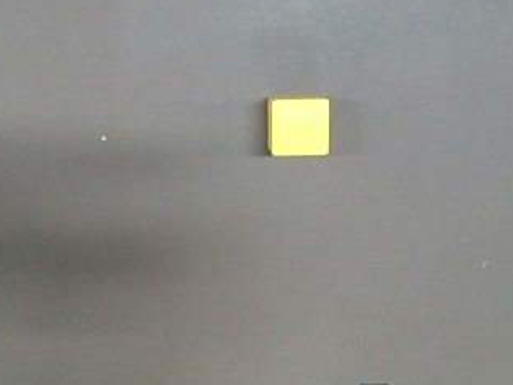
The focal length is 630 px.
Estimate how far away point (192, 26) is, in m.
0.579
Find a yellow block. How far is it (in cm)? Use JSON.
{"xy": [300, 118], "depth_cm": 54.8}
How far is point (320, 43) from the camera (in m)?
0.580
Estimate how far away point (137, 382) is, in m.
0.642
